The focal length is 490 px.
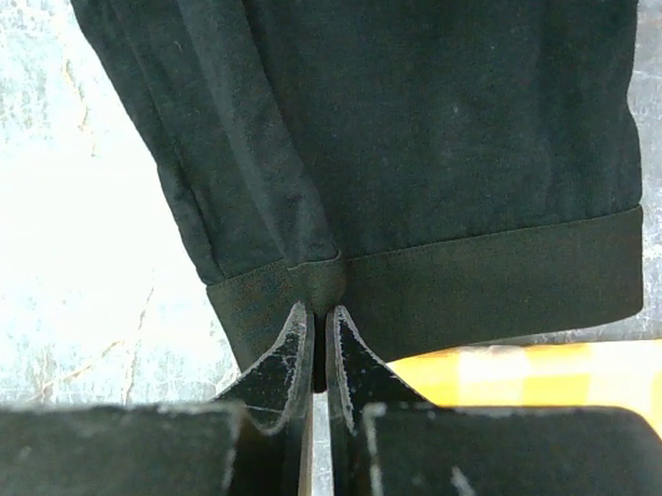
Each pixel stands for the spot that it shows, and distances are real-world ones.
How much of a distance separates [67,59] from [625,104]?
202mm

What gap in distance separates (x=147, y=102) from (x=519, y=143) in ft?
0.44

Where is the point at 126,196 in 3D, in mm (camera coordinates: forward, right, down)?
(186, -78, -20)

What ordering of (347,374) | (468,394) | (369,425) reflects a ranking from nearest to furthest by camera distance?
1. (369,425)
2. (347,374)
3. (468,394)

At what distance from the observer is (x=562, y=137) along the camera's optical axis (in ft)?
0.58

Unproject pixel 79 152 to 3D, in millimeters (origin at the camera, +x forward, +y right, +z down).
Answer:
(183, -95, -36)

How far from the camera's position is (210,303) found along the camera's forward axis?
19.4 centimetres

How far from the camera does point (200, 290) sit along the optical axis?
0.19 m

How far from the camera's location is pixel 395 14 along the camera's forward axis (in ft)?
0.54

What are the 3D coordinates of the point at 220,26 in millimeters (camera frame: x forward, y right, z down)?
(158, -36, -72)

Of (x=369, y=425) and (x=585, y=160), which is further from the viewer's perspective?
(x=585, y=160)

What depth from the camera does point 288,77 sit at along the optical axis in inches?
6.61

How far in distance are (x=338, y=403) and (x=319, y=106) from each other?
119 millimetres

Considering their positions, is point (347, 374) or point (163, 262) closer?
point (347, 374)

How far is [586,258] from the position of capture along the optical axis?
0.597ft

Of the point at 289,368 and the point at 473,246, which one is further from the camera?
the point at 473,246

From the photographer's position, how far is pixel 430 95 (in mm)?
172

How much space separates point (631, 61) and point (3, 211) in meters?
0.24

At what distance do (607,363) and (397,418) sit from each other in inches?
7.78

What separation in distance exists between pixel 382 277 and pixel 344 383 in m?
0.10

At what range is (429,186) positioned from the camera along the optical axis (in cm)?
17.8

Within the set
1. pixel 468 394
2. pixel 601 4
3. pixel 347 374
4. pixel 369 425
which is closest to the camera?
pixel 369 425

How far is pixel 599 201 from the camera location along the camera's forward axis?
0.585 feet
